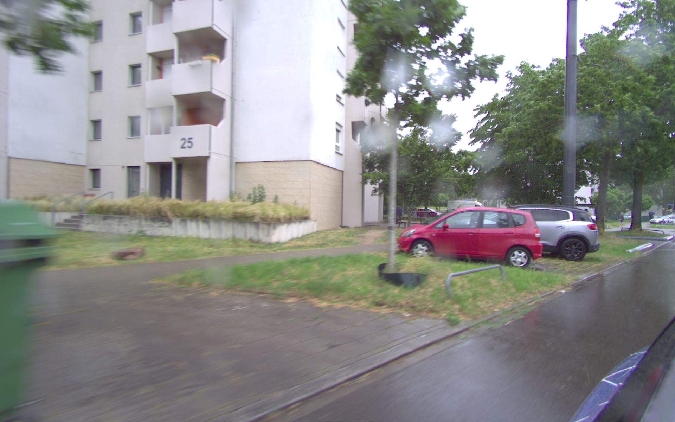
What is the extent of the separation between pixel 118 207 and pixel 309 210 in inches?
299

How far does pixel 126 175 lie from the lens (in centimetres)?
1862

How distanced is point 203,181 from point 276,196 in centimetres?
413

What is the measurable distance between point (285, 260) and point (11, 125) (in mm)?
17123

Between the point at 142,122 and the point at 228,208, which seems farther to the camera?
the point at 142,122

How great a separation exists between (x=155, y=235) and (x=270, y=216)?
475 centimetres

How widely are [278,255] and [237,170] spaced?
8.50 metres

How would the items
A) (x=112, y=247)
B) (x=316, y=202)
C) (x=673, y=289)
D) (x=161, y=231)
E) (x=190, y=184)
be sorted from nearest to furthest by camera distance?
(x=673, y=289) < (x=112, y=247) < (x=161, y=231) < (x=316, y=202) < (x=190, y=184)

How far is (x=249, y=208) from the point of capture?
12062mm

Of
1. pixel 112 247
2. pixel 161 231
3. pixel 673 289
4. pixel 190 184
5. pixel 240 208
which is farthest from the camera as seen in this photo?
pixel 190 184

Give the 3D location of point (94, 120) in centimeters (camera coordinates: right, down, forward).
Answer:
(-1342, -470, 1964)

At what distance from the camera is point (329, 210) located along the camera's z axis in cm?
1744

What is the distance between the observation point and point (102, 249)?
9241 millimetres

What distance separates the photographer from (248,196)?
1508 cm

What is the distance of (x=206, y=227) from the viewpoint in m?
12.3

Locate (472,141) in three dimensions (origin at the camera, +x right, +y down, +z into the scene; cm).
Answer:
(1106, -502, 2770)

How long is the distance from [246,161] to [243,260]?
969 cm

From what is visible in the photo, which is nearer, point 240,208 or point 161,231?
point 240,208

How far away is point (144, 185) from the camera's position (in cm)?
1812

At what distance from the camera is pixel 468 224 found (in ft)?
30.8

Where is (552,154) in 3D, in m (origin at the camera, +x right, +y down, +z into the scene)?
(13.03, -3.01, 20.76)

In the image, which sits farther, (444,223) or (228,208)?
(228,208)

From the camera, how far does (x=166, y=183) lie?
59.4 feet
